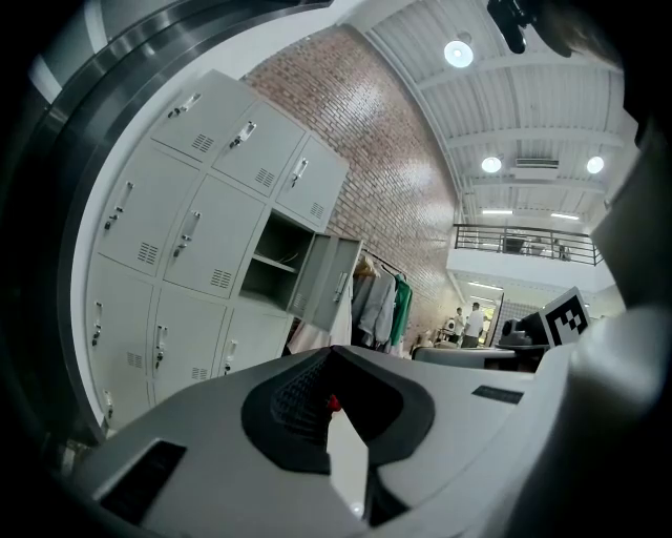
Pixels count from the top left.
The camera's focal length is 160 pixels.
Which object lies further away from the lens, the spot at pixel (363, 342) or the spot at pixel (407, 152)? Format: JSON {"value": "spot at pixel (407, 152)"}
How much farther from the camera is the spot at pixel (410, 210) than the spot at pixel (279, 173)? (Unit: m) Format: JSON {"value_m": 1.62}
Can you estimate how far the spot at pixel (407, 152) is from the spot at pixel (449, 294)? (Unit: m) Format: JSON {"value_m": 5.24}
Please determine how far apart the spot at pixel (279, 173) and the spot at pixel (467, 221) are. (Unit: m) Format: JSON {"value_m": 8.14}
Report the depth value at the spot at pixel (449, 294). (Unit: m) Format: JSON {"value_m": 5.11}
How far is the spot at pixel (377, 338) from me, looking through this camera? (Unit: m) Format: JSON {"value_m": 1.18}
